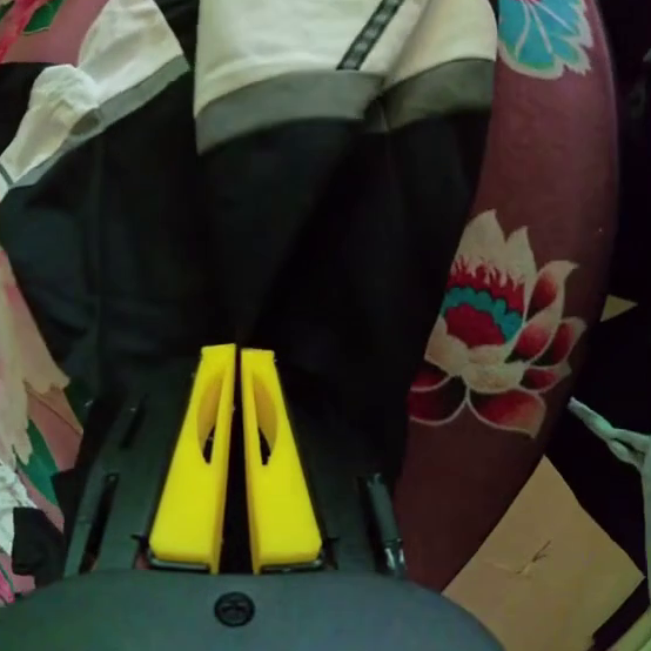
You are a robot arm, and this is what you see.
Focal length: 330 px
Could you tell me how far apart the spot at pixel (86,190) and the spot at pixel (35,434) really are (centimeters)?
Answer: about 43.1 centimetres
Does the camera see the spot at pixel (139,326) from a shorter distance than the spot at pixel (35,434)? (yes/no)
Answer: yes
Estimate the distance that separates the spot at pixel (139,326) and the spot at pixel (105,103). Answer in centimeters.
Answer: about 28.2 centimetres
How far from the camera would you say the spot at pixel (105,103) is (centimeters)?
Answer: about 28.9 centimetres
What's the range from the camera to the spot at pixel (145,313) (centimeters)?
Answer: about 28.8 centimetres
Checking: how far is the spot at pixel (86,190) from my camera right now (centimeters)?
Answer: about 29.9 centimetres
